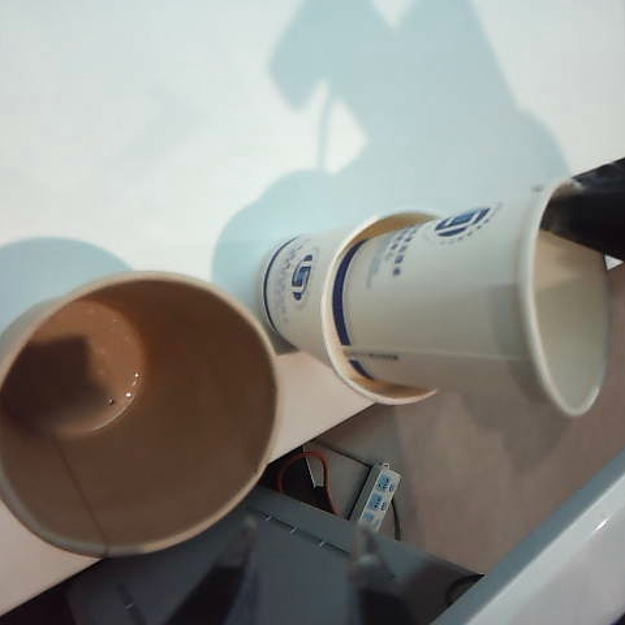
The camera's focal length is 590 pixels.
measured fingertip distance to the brown cup: 16.6 cm
